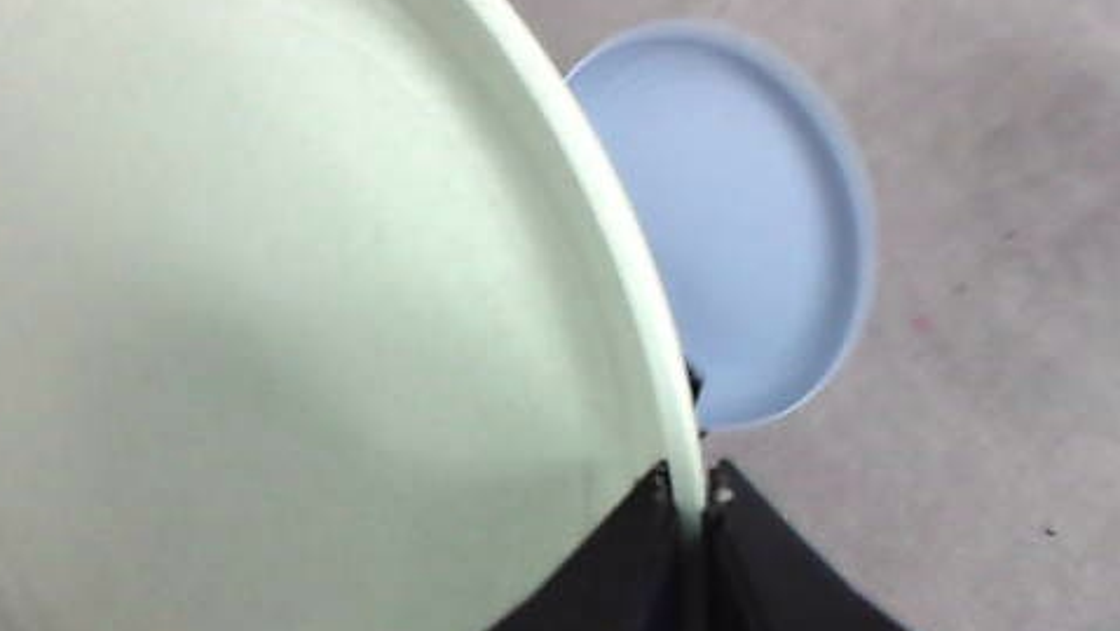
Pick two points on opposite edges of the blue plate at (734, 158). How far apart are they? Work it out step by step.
True size ≈ 18.3 cm
Edge pixels: (677, 22), (818, 388)
Size in the image = sqrt((818 - 677)^2 + (388 - 22)^2) = 392 px
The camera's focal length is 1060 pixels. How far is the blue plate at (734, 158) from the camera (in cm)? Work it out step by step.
Depth = focal length * true size / size in the image = 1060 * 18.3 / 392 = 49.5 cm
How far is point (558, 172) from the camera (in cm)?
12.6
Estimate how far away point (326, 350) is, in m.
0.157
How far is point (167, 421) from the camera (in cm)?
17.0
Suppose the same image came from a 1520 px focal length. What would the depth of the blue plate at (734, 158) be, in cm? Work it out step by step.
Depth = focal length * true size / size in the image = 1520 * 18.3 / 392 = 71.0 cm
